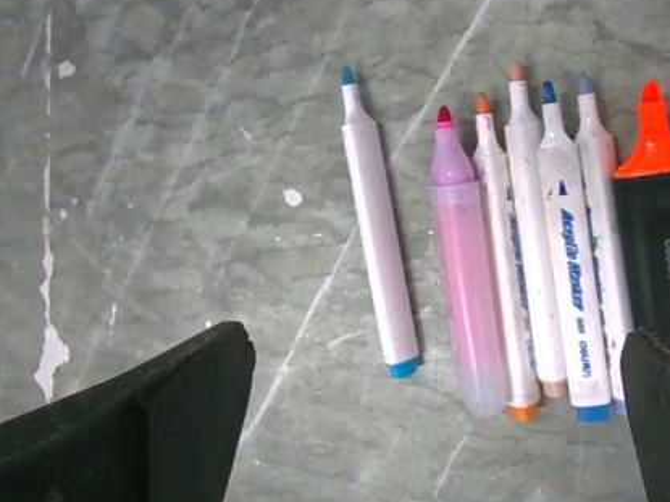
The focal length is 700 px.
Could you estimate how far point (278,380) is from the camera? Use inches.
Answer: 11.4 in from the camera.
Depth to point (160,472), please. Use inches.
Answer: Around 4.5 in.
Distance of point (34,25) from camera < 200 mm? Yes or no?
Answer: No.
